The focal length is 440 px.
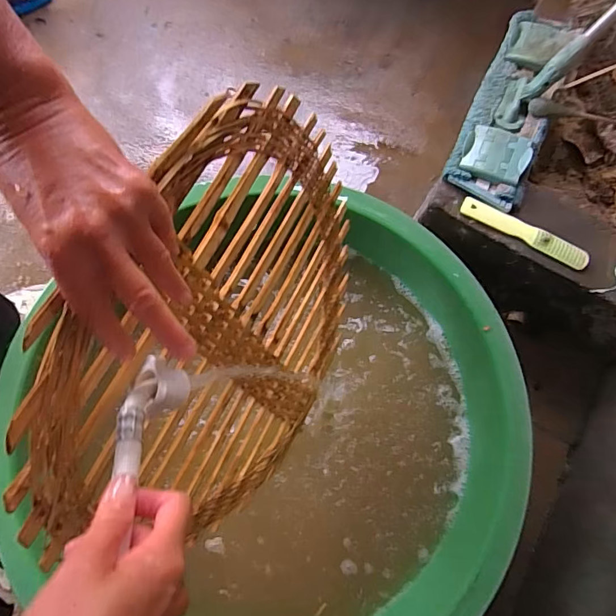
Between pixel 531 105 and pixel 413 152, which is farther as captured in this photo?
pixel 413 152

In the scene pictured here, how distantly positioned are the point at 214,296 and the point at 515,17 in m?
0.838

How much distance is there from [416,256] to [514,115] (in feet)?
0.989

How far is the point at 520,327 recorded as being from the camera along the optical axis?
0.862 m

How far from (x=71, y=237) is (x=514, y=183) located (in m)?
0.689

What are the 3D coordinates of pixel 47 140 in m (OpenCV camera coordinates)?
(-0.136, -0.087, 0.232)

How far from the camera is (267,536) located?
664 mm

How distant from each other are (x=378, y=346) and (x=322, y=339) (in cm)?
14.9

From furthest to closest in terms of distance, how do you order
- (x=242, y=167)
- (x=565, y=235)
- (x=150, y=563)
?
(x=565, y=235)
(x=242, y=167)
(x=150, y=563)

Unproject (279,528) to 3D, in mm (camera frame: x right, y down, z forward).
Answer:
(-43, 332, 668)

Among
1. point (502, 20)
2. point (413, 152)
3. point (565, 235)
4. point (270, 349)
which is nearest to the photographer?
point (270, 349)

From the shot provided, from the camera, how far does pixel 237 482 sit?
1.826 ft

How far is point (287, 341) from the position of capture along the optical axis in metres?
0.574

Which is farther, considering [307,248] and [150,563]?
[307,248]

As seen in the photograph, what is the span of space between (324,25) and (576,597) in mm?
1248

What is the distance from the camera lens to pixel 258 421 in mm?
567

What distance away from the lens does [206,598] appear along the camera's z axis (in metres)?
0.635

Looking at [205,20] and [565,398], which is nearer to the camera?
[565,398]

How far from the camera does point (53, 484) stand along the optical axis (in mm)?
308

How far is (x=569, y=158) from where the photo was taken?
82.6 cm

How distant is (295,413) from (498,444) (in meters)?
0.319

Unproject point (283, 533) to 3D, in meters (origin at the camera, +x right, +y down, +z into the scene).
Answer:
(-0.036, 0.338, 0.667)

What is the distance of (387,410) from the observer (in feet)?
2.406
